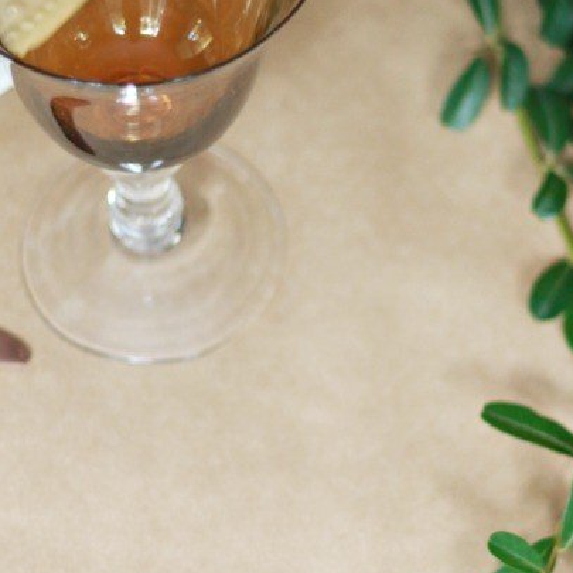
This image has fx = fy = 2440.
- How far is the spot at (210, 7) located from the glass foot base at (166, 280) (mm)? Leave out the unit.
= 91
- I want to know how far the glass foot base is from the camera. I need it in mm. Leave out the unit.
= 701
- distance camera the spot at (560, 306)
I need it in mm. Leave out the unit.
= 685
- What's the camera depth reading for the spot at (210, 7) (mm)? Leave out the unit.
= 647
